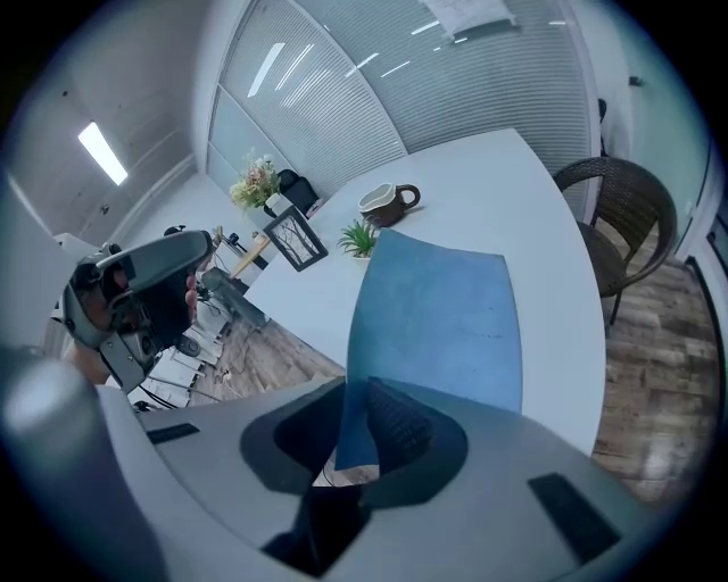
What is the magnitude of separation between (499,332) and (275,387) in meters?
1.705

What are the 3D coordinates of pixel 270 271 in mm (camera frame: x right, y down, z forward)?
(-396, -97, 691)

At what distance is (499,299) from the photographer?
0.462 feet

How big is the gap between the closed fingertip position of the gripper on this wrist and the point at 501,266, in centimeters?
18.9

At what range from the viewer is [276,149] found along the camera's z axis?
127.2 cm

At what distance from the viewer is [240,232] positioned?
278.5 cm

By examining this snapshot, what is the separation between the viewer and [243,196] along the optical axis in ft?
1.378

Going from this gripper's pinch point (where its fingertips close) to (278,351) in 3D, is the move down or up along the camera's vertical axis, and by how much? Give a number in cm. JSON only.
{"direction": "down", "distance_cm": 55.0}

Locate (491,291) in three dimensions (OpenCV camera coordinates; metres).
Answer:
(0.133, -0.002, 0.151)

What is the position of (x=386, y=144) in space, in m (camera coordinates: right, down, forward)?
(0.160, -0.973, 0.911)

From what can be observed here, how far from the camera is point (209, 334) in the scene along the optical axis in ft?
8.136

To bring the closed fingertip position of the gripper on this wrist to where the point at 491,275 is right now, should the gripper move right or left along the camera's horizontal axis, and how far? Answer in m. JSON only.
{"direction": "right", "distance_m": 0.146}

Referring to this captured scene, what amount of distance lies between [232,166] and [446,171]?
2.813 m

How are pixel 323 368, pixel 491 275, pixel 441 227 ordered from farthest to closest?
pixel 323 368 → pixel 441 227 → pixel 491 275

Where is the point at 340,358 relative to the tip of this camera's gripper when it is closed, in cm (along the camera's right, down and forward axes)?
(-2.1, 3.2, 10.9)

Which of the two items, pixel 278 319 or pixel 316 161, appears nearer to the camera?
pixel 278 319

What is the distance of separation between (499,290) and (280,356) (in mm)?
1818

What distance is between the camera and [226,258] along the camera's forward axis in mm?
2459

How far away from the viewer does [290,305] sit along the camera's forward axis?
0.385 metres

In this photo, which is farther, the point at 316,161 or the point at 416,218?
the point at 316,161

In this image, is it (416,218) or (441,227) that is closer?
(441,227)

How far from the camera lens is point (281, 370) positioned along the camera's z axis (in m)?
1.434

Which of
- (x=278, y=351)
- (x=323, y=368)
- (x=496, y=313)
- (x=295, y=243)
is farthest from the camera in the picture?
(x=278, y=351)

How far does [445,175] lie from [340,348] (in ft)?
1.602

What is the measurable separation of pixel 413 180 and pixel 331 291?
436 millimetres

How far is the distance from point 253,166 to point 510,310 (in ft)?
2.340

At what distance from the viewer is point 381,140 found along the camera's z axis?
35.30 inches
